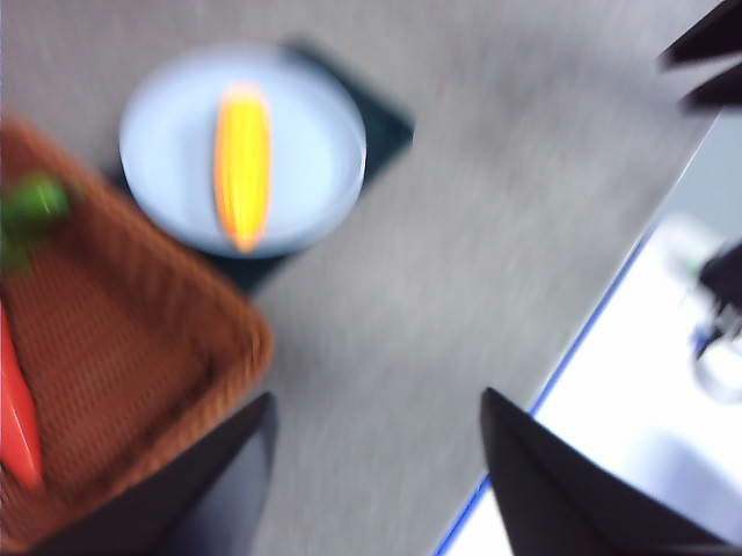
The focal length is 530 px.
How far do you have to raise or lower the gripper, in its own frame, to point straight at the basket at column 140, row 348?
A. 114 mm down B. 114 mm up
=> A
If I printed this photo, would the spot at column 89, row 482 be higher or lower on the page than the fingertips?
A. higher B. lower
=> B
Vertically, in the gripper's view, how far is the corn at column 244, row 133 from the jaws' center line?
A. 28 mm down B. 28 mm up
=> B
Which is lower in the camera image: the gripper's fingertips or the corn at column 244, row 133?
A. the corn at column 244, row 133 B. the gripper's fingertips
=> B
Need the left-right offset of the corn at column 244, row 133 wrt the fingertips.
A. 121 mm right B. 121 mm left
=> B
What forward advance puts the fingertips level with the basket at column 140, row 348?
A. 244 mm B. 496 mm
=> A
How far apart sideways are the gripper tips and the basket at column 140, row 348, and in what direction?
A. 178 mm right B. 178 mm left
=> B
